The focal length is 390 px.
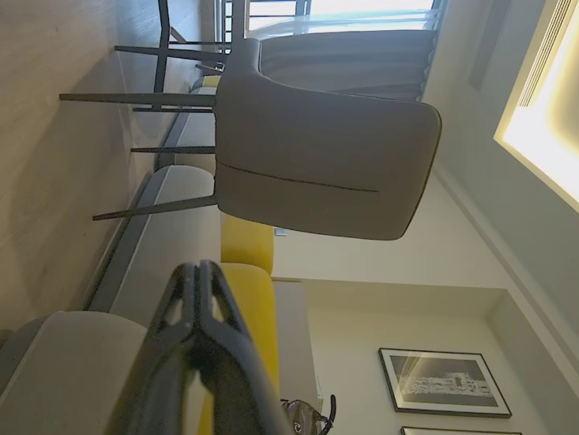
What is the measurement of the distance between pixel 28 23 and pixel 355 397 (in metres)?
2.574

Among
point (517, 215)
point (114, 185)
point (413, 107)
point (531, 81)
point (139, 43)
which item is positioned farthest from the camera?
point (517, 215)

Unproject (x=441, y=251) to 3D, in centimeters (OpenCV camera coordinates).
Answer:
(111.8, 25.7, 318.2)

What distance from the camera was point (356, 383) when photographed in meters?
2.621

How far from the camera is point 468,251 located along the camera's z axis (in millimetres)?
3218

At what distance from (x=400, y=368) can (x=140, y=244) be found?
2.118m

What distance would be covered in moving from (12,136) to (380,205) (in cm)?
90.1

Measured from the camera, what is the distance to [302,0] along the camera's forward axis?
147.79 inches

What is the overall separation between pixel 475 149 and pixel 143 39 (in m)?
2.949

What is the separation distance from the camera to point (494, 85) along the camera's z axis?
3.417 m

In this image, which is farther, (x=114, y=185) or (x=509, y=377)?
(x=509, y=377)

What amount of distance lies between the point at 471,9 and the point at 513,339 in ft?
8.564

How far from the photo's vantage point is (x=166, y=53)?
135.0cm

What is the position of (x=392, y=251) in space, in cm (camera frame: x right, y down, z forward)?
(74.0, 25.3, 308.2)

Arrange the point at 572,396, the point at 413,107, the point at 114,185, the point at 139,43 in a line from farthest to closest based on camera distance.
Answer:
the point at 572,396
the point at 139,43
the point at 114,185
the point at 413,107

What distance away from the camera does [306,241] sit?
10.118 ft

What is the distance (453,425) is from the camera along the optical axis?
250.0cm

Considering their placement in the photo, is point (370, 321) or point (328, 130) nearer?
point (328, 130)

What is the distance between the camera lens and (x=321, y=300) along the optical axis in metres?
2.941

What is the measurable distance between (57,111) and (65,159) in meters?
0.129

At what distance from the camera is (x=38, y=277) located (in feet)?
2.694

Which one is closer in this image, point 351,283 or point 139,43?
point 139,43

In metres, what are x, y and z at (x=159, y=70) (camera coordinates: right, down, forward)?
(-0.573, -0.656, 1.634)
